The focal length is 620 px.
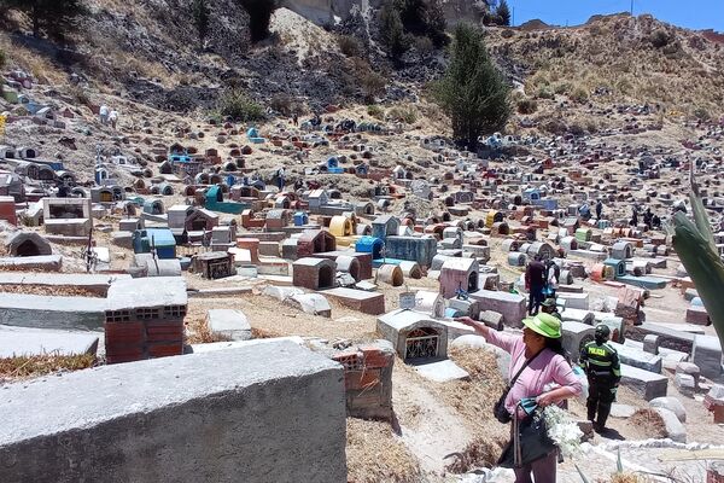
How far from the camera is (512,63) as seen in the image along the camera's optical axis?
2347 inches

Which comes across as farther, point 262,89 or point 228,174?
point 262,89

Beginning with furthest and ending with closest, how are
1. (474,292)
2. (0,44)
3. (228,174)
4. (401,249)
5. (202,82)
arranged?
(202,82) > (0,44) > (228,174) > (401,249) > (474,292)

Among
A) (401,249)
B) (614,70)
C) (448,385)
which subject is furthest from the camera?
(614,70)

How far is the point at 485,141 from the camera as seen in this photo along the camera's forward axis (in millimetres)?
43188

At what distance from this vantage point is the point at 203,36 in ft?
156

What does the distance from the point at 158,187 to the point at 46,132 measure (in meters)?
5.83

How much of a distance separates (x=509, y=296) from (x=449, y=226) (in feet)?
29.8

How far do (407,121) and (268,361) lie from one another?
41.1 m

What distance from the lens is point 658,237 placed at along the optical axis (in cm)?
2244

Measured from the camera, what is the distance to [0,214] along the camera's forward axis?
12.1 metres

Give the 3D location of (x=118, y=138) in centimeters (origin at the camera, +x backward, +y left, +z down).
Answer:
(-2750, 1083, -459)

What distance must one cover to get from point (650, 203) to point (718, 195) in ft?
13.8

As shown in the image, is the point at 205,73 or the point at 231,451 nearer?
the point at 231,451

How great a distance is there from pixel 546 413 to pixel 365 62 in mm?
51052

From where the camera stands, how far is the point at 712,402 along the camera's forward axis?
864 centimetres

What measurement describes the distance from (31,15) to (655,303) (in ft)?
121

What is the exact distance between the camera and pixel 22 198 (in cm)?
1598

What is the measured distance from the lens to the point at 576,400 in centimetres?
791

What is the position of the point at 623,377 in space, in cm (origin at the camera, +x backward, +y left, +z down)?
(-895, -378, 197)

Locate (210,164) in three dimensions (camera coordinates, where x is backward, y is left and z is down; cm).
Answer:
(-2714, 665, -337)

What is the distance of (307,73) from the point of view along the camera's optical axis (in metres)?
47.2

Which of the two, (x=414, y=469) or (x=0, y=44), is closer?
(x=414, y=469)
